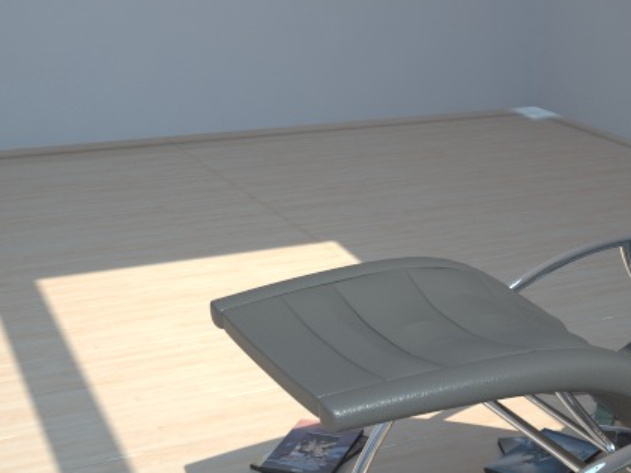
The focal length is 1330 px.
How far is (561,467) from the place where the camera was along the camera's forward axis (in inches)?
140

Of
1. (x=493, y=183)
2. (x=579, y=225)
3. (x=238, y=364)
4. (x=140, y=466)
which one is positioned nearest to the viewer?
(x=140, y=466)

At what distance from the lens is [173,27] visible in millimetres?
7014

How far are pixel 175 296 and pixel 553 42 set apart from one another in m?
3.75

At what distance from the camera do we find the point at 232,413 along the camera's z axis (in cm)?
396

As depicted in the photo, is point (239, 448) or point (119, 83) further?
point (119, 83)

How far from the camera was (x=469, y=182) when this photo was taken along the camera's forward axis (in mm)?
6482

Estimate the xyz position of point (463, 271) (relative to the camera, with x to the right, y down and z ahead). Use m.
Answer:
(0.34, 0.08, 3.04)

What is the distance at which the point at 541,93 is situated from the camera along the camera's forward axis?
8.01 metres

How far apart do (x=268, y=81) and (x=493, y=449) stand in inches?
155

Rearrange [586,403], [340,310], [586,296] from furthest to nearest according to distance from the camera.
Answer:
[586,296]
[586,403]
[340,310]

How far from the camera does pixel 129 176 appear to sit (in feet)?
21.4

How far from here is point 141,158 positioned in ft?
22.6

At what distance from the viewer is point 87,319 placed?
4.69 m

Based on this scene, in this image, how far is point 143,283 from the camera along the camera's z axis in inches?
199

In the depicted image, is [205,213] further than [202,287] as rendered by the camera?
Yes

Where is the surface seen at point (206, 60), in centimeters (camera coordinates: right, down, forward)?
(-58, -94, 714)

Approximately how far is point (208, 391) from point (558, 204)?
254 centimetres

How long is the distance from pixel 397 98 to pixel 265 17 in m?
0.97

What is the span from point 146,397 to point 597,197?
2.92 m

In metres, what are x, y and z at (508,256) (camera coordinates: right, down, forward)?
(0.78, 0.08, 5.38)

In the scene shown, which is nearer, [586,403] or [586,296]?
[586,403]

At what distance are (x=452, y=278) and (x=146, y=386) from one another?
1.48 metres
